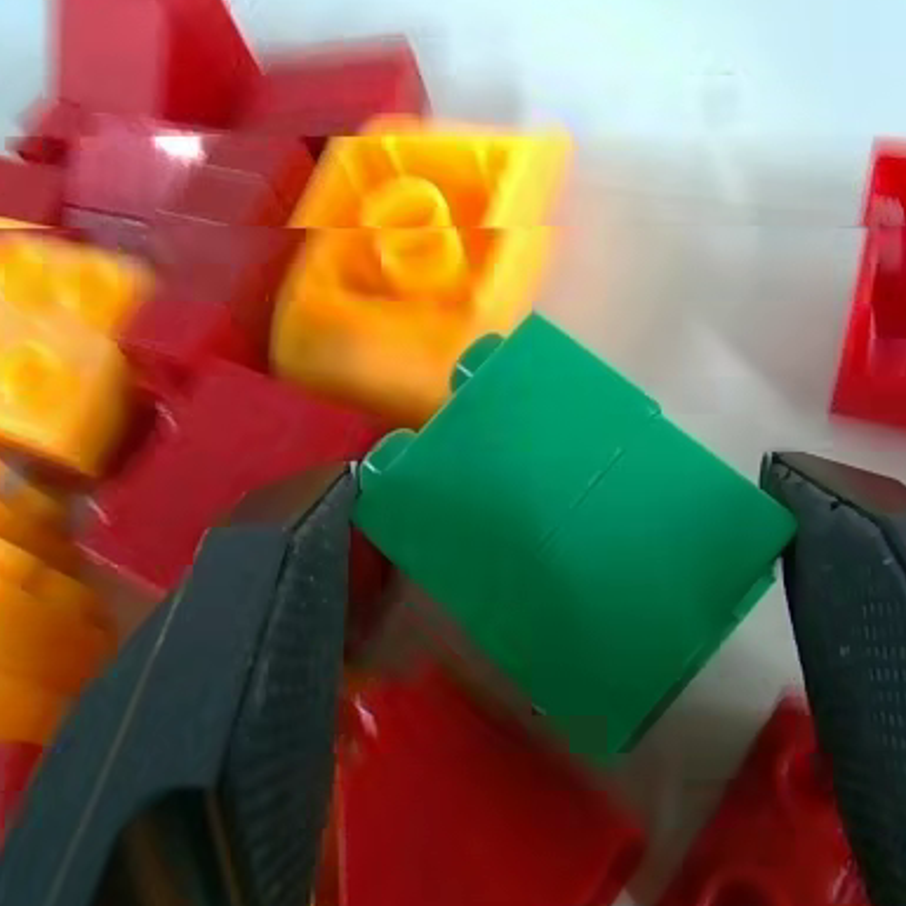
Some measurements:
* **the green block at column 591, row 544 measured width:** 0.039 m.
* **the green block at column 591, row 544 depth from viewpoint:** 0.097 m.
